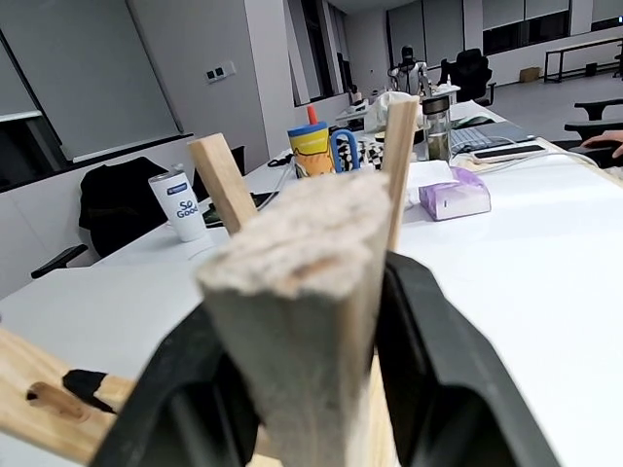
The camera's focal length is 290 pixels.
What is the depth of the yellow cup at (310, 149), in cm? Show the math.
Actual span ≈ 7.5 cm
Edges: (294, 153), (330, 146)
Span in the image = √((330 - 294)² + (153 - 146)²) = 37 px
Distance = focal length · actual span / span in the image = 290 · 7.5 / 37 = 58.8 cm
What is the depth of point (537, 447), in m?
0.045
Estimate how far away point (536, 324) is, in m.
0.292
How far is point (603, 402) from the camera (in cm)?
21.6
